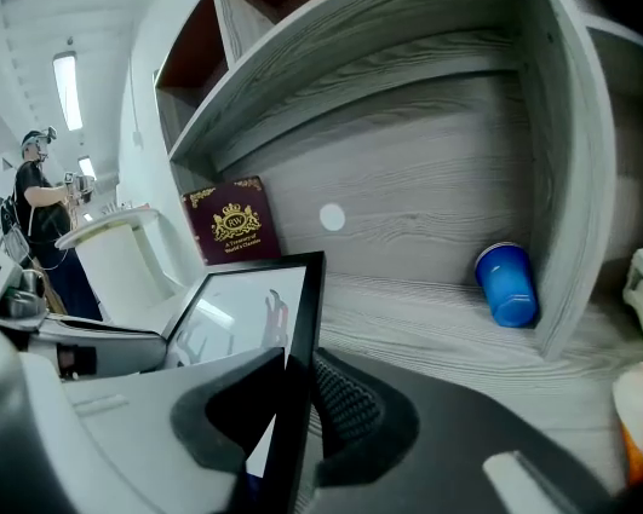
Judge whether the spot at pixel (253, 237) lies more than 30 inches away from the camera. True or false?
False
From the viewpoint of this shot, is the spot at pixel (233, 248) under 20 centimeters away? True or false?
False
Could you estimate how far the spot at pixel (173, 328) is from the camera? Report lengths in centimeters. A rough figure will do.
I'd say 13 centimeters.
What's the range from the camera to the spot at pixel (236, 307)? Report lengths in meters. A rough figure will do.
I'd say 0.14 meters.
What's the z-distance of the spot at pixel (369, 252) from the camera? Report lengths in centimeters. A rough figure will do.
Looks like 31 centimeters.
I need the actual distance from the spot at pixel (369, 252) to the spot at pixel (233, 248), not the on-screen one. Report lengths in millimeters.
Around 262 millimeters.
